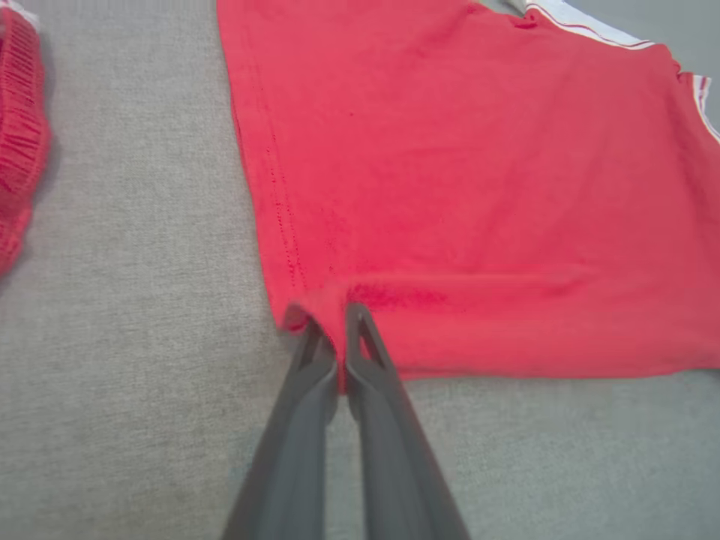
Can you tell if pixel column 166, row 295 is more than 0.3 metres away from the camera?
no
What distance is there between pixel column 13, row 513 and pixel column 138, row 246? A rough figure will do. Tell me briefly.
The distance from pixel column 13, row 513 to pixel column 138, row 246 is 0.10 metres.
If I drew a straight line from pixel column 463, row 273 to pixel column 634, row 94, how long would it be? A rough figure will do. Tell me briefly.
The real-world distance between pixel column 463, row 273 and pixel column 634, row 94 is approximately 0.25 metres.
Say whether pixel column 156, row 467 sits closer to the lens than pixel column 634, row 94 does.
yes
